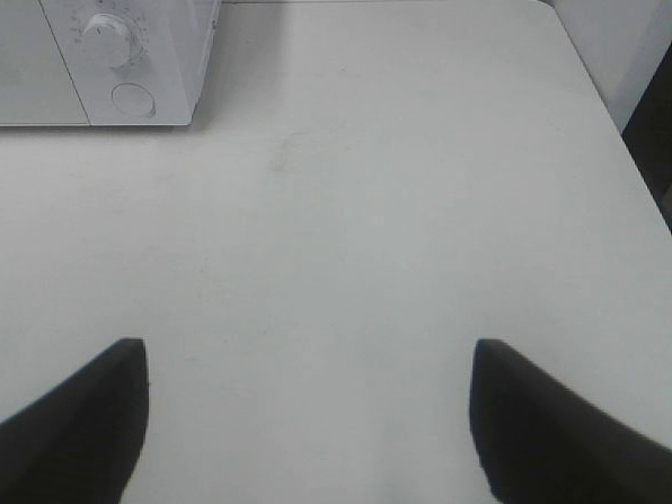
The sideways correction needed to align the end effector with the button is 14.7 centimetres to the left.
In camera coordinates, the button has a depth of 49.3 centimetres.
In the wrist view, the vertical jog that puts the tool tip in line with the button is 0.4 centimetres up.
